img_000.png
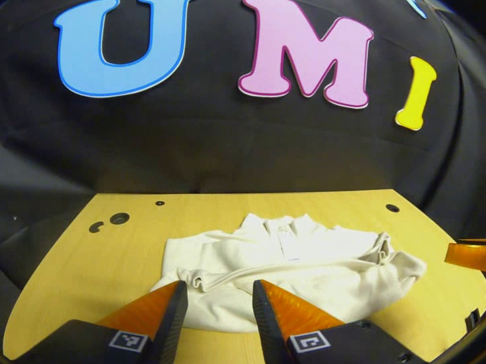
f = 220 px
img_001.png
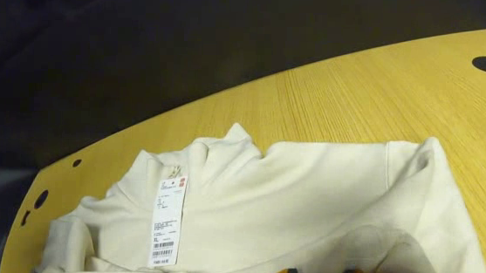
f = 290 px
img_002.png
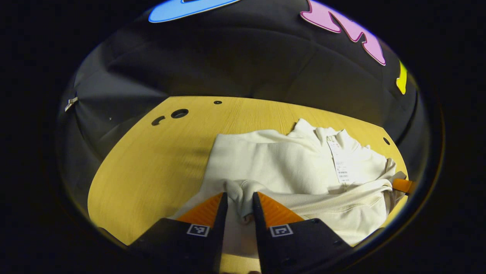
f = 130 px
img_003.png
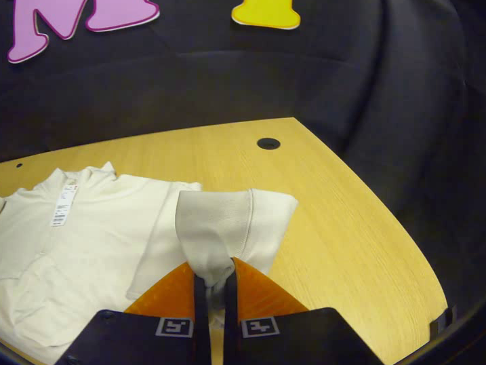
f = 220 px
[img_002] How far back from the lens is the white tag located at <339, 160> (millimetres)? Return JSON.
{"answer_mm": 191}
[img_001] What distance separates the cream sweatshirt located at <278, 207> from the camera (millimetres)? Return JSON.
{"answer_mm": 226}
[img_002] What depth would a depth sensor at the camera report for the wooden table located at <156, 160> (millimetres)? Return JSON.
{"answer_mm": 185}
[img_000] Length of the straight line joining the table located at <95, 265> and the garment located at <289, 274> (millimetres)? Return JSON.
{"answer_mm": 369}
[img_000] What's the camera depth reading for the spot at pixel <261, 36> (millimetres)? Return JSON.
{"answer_mm": 342}
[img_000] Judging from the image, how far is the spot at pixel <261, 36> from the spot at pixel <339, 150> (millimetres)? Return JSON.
{"answer_mm": 371}
